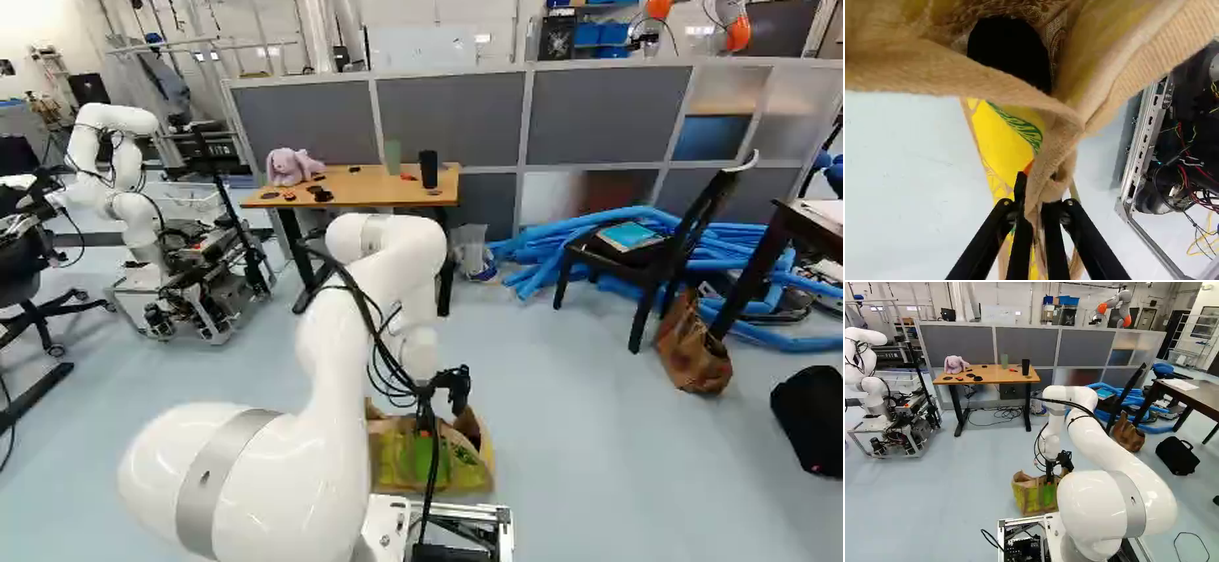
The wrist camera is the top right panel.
Is the distance from the camera to point x=1061, y=230 greater than the distance to point x=1173, y=172? True or false? False
What distance separates point x=916, y=214 from the camera? (Unit: centimetres) Answer in a sentence. Seen from the camera, point x=916, y=214 lies at a depth of 41.2cm.
Compute the norm of the vector from point x=1061, y=230 to point x=1001, y=227. (Unit: centimetres) Answer in a sentence. The real-world distance between point x=1061, y=230 and point x=1001, y=227 is approximately 5.0cm.
Looking at this photo, what's the depth of point x=1152, y=136? (Unit: centimetres) Answer in a sentence. Point x=1152, y=136 appears at a camera distance of 37.1cm.
Can you tell how far point x=1162, y=208 is from the camera? (Unit: centimetres) Answer in a sentence. Point x=1162, y=208 is at a depth of 40.8cm.
What's the distance from my viewpoint to point x=1001, y=227? (Unit: centimetres) Answer in a sentence. Point x=1001, y=227 is at a depth of 11.7cm.
